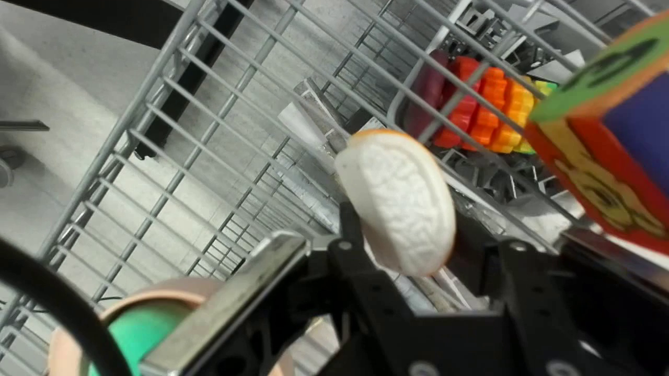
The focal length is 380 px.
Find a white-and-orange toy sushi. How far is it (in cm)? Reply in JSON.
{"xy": [402, 203], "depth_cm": 14.6}
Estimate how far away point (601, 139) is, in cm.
13.8
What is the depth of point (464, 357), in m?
0.082
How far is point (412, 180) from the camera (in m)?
0.146
